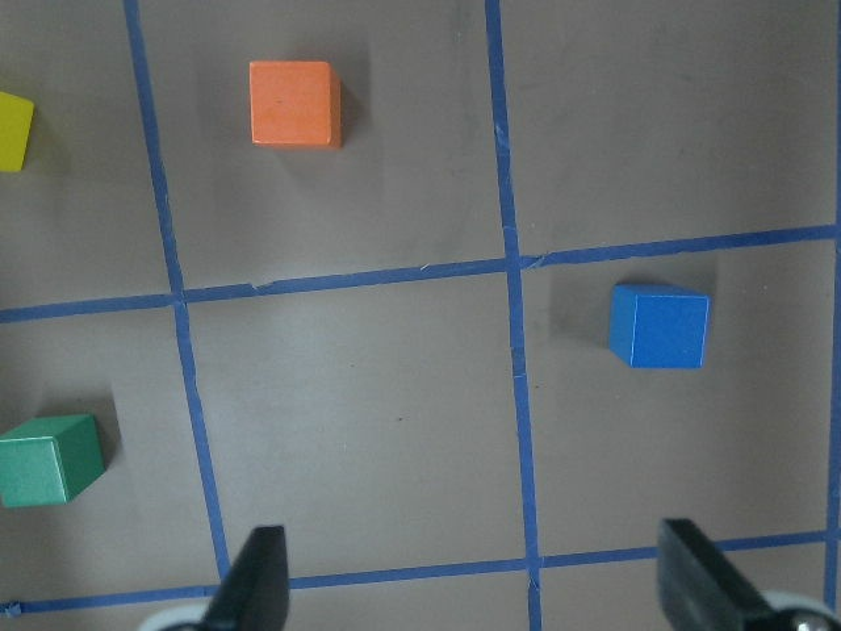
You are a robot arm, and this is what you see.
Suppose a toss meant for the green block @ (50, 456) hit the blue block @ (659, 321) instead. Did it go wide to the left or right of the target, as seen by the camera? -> right
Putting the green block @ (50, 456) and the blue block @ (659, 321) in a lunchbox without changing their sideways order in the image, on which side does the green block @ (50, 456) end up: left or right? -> left
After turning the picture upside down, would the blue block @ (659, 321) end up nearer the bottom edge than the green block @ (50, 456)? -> yes
